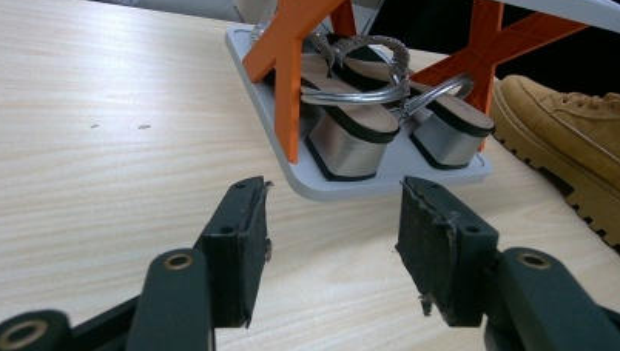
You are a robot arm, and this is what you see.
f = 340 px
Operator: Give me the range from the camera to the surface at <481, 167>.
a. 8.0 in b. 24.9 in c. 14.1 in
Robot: c
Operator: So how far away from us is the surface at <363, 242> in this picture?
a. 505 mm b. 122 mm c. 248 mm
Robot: c
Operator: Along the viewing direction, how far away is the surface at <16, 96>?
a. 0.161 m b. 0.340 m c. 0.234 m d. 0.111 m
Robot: c
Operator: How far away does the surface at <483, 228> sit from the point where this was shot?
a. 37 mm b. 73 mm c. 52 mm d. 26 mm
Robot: b
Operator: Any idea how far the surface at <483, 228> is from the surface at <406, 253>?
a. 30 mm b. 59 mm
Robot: a
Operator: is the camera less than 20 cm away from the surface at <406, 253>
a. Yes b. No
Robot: a
